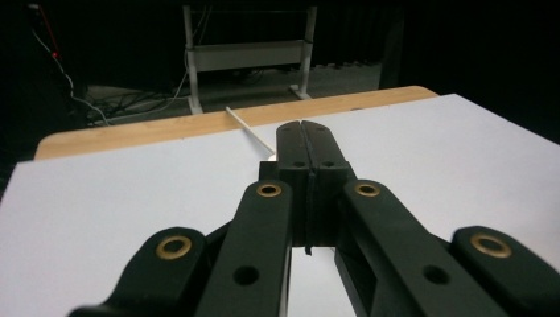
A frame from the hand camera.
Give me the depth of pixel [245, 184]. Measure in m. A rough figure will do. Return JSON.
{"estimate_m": 0.4}
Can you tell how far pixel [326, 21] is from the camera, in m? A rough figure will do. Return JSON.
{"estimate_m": 2.3}
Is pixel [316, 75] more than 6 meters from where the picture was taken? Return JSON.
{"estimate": false}
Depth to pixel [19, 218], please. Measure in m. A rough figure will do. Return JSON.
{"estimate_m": 0.3}
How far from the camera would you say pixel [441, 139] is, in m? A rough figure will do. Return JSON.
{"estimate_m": 0.5}
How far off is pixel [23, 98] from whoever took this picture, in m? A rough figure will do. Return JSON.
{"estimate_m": 1.2}
